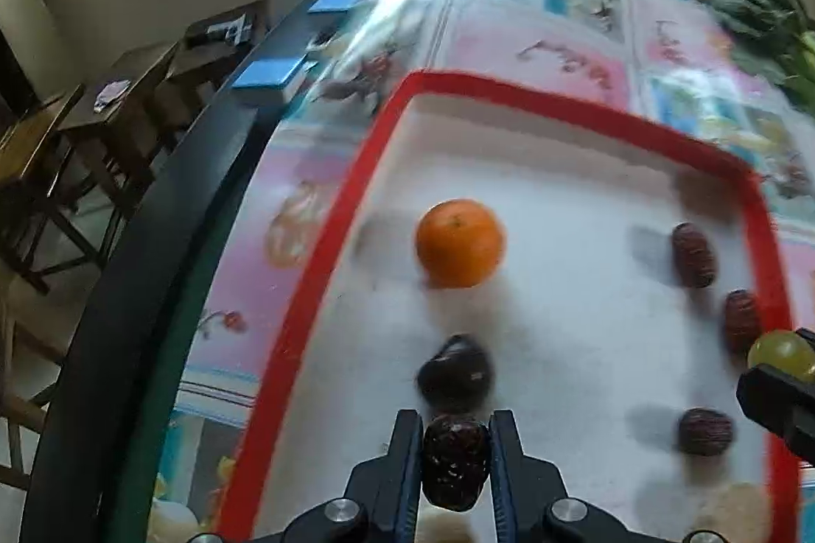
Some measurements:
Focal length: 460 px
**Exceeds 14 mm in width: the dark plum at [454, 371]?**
Yes.

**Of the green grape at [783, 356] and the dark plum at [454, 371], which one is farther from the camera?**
Of the dark plum at [454, 371] and the green grape at [783, 356], the camera is farther from the dark plum.

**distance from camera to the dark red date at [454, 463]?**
The dark red date at [454, 463] lies at roughly 112 mm from the camera.

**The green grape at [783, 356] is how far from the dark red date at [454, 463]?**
In the real scene, the dark red date at [454, 463] and the green grape at [783, 356] are separated by 102 mm, point to point.

